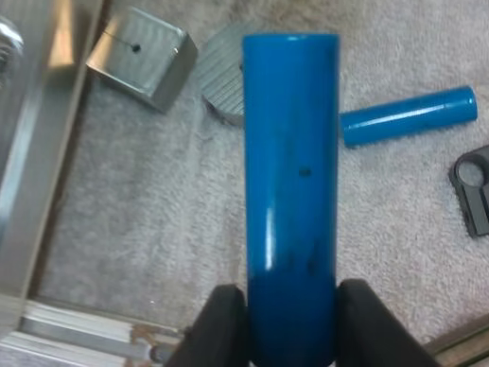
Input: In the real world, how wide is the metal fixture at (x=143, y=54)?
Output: 48 millimetres
